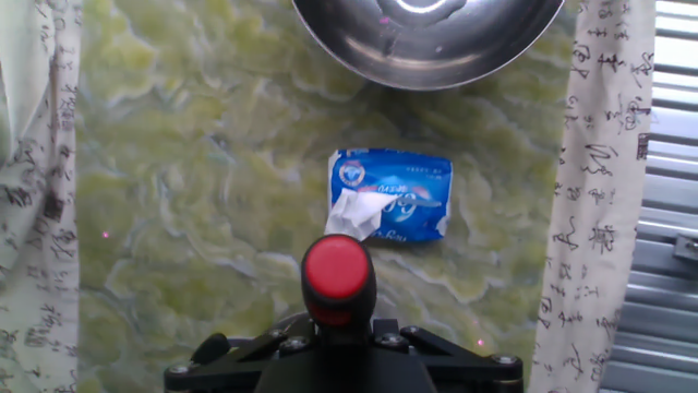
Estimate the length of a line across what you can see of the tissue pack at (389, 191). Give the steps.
True size ≈ 10.7 cm
Endpoints: (387, 238), (391, 150)
Size in pixels = sqrt((391 - 387)^2 + (238 - 150)^2) = 88 px
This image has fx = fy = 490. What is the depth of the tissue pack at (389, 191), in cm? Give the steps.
Distance = focal length * true size / size in pixels = 490 * 10.7 / 88 = 59.6 cm
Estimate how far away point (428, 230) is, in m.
0.585
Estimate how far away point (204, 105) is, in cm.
62.6
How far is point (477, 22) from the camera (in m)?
0.556
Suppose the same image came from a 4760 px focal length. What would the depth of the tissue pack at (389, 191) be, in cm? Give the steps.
Distance = focal length * true size / size in pixels = 4760 * 10.7 / 88 = 578.8 cm
